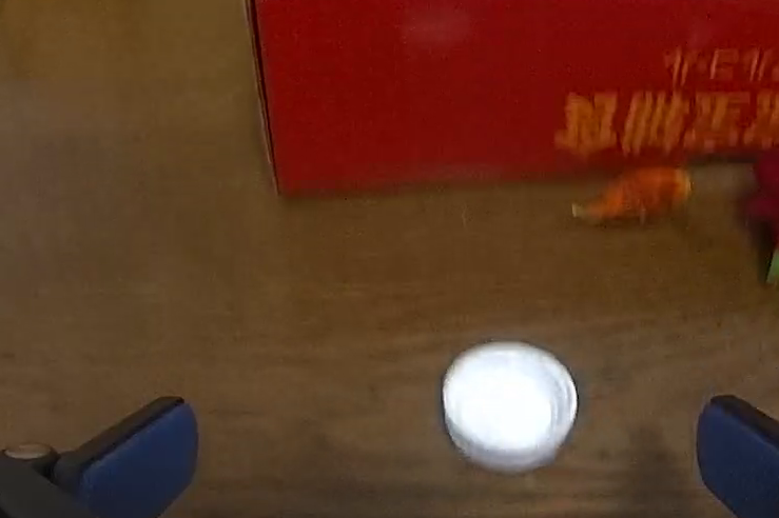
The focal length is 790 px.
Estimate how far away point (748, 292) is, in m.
0.215
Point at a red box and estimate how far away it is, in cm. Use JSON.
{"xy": [665, 76], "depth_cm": 22.8}
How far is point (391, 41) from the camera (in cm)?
20.9
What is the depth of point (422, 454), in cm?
17.3
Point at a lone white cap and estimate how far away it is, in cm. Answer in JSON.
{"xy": [510, 404], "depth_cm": 17.7}
